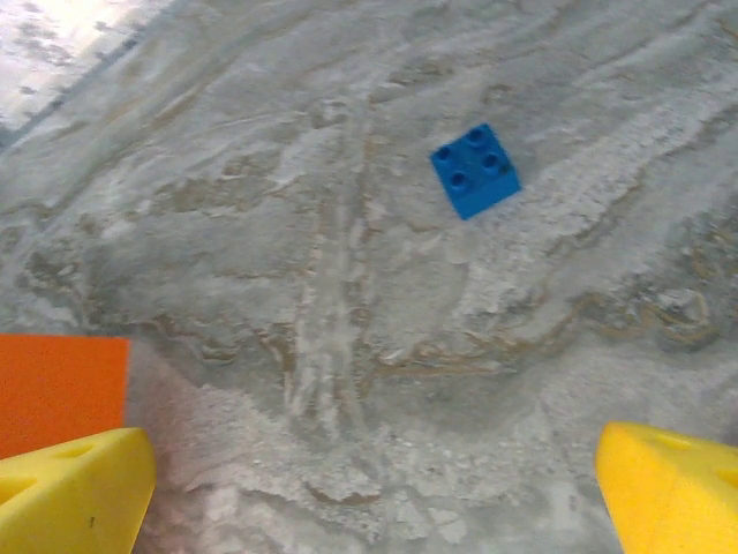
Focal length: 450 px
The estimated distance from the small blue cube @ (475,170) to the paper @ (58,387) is 22.8 cm.
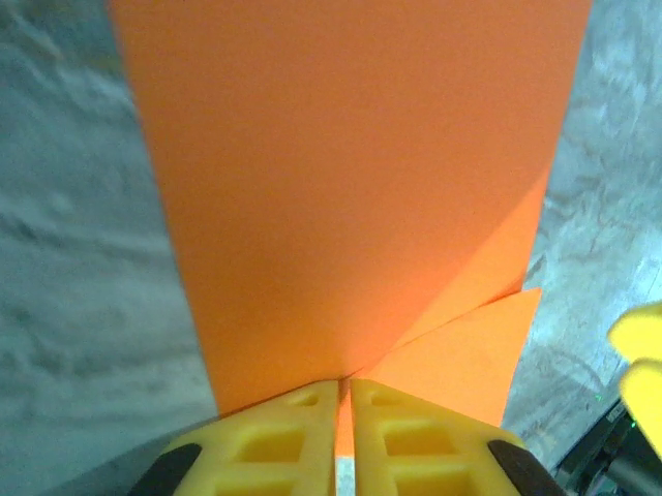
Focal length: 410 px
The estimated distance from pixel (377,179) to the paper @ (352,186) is 0.6 cm.
